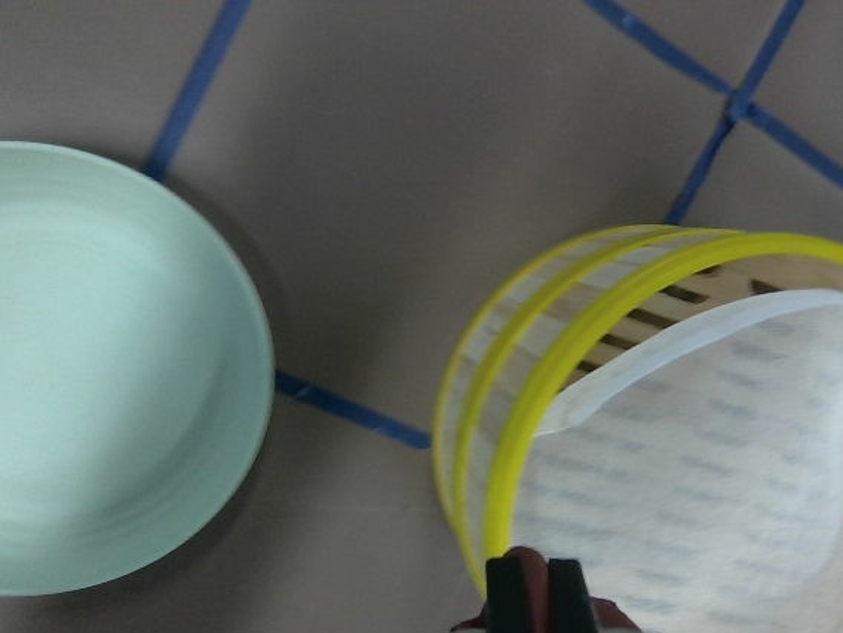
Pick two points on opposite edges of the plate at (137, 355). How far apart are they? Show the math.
Real size ≈ 17.5 cm
Edges: (136, 173), (136, 568)
Size in the image = 568 − 173 = 395 px
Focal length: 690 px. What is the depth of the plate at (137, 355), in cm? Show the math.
Depth = focal length × real size ÷ size in the image = 690 × 17.5 ÷ 395 = 30.6 cm
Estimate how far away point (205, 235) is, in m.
0.296
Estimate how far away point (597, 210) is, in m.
0.382
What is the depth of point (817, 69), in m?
0.414
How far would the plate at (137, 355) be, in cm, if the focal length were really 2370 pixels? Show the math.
Depth = focal length × real size ÷ size in the image = 2370 × 17.5 ÷ 395 = 105.0 cm
